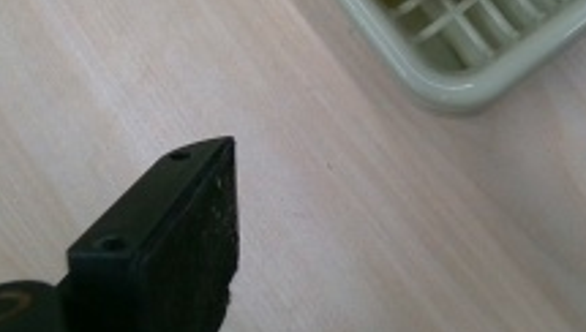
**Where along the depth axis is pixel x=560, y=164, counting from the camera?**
7.0 inches

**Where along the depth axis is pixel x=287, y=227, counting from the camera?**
7.8 inches

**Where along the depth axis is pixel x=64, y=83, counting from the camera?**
8.5 inches

